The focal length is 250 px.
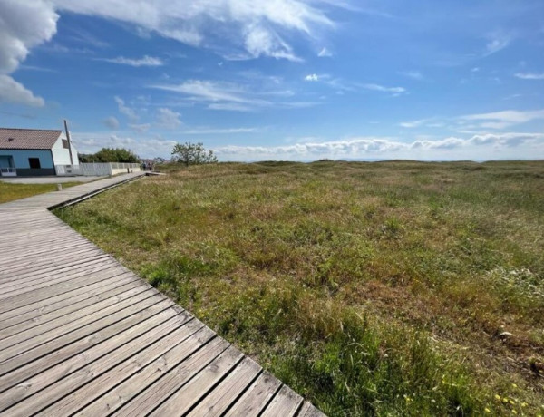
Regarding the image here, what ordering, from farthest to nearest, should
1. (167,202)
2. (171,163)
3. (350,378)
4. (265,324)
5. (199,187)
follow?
(171,163), (199,187), (167,202), (265,324), (350,378)

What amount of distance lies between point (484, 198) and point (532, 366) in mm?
12375

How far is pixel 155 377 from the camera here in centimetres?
230

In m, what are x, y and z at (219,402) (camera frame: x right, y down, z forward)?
(-0.44, 1.63, 2.10)

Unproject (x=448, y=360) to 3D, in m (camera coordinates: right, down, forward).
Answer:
(2.07, 1.78, 2.92)

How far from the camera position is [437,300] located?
14.2 ft

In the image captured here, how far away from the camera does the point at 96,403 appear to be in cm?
203

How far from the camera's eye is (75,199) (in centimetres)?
1234

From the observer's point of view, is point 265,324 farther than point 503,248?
No

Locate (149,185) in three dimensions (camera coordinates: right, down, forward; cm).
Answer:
(-921, -173, 1869)

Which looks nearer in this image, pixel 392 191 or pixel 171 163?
pixel 392 191

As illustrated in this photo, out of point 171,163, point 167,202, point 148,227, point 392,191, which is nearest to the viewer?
point 148,227

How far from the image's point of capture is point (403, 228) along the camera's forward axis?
25.1ft

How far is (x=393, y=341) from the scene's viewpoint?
3.11m

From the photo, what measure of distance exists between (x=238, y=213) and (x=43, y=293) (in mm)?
6212

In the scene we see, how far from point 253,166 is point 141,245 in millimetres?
30581

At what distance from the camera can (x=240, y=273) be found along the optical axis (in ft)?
17.0

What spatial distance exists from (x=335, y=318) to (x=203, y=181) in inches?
716

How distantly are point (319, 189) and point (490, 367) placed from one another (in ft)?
40.1

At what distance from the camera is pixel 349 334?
3.16 metres

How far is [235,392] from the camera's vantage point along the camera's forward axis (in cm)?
220

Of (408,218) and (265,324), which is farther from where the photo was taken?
(408,218)

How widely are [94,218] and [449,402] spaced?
10.6m
